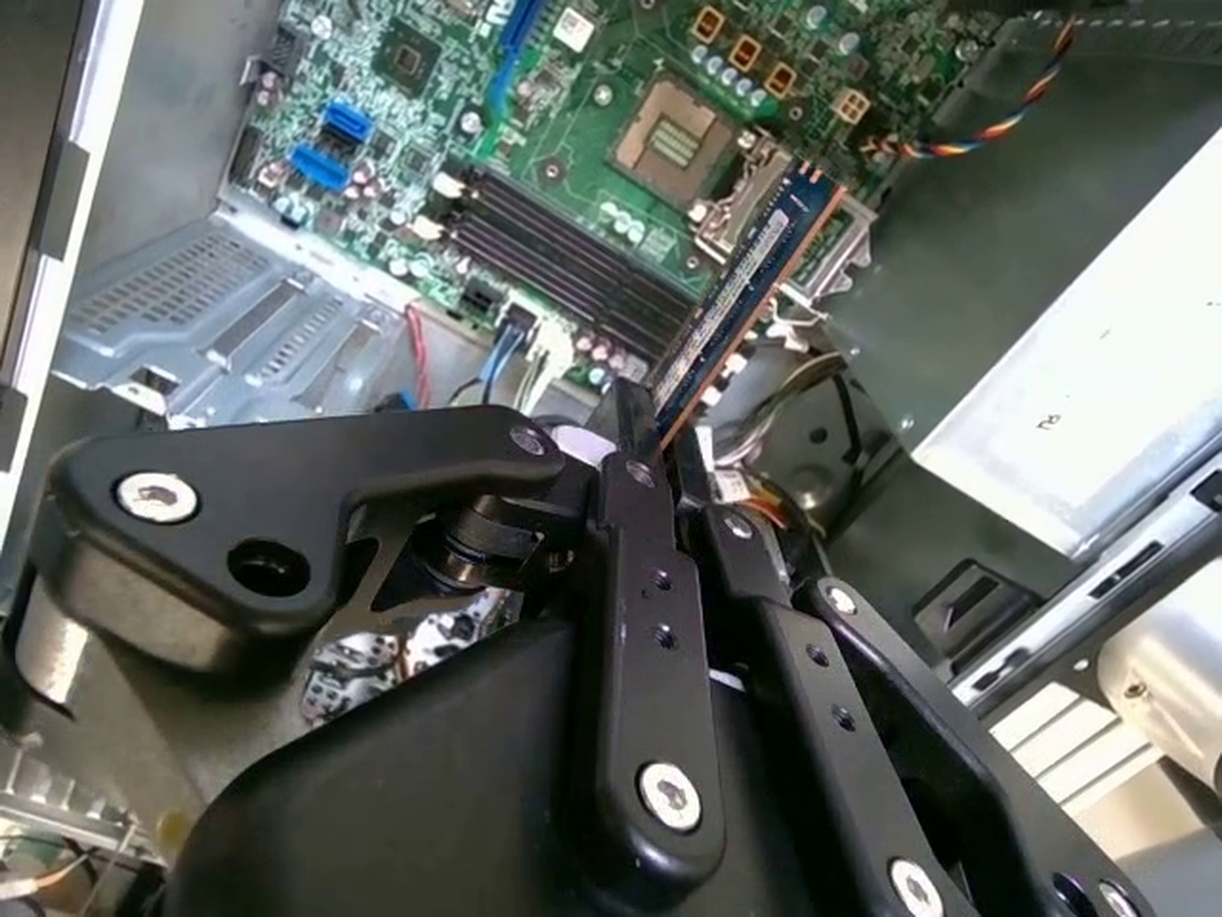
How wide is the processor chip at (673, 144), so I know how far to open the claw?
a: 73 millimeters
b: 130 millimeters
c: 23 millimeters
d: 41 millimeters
d
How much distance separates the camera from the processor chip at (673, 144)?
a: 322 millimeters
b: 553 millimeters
a
